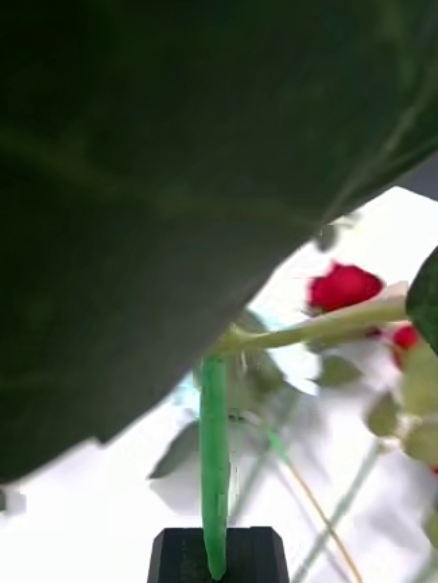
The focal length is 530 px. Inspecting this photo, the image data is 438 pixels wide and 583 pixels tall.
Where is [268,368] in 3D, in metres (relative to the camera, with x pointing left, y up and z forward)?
(-0.046, -0.071, 0.497)

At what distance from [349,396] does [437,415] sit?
0.347 ft

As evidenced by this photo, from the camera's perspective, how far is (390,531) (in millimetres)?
432

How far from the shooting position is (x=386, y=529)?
1.420 feet

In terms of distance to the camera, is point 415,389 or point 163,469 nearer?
point 415,389

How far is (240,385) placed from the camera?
49.3 centimetres

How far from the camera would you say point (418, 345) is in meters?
0.451

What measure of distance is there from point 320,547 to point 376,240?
0.347 metres

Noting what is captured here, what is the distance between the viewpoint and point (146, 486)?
1.741 ft

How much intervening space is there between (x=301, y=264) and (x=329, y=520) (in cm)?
30.1

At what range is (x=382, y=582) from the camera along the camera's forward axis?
0.410 meters

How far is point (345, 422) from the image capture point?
19.80 inches

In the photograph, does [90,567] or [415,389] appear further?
[90,567]

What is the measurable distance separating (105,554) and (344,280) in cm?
34.7

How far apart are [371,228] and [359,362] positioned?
19.0cm

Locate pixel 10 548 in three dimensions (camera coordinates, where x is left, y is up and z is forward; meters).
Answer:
(0.214, -0.264, 0.538)

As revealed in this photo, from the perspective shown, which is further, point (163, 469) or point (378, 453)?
point (163, 469)

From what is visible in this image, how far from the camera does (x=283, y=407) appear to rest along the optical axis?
1.742 ft

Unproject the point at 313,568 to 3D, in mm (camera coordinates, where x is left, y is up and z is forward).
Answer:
(-76, -225, 432)

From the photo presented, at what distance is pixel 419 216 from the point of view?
24.84 inches

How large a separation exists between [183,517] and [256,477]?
7.8 centimetres
